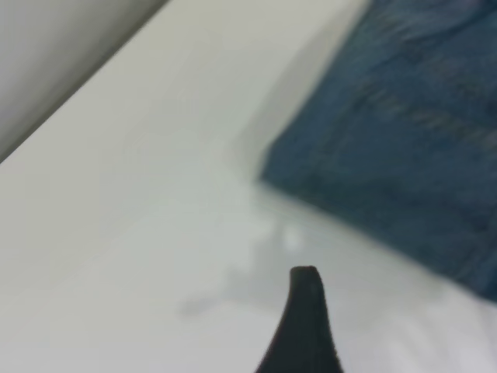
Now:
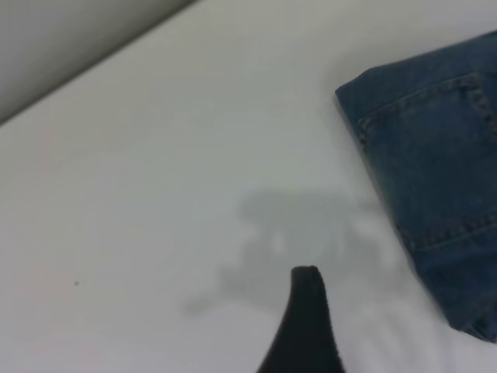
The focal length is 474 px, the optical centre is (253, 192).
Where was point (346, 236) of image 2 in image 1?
hidden
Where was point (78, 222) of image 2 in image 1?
out of view
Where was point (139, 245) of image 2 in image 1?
[58, 362]
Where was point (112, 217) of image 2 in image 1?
[21, 334]
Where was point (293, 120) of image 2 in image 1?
[217, 174]
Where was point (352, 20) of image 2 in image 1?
[264, 44]
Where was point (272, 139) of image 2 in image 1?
[195, 201]
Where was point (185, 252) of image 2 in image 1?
[115, 360]
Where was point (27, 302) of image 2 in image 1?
out of view
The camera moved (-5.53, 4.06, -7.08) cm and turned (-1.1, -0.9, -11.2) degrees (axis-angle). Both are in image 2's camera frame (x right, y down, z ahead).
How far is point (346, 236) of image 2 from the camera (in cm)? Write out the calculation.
Match in image 1: hidden, so can't triangulate
Depth: about 41.4 cm
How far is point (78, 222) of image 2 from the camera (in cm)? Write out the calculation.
Match in image 1: out of view, so can't triangulate
Depth: about 43.4 cm
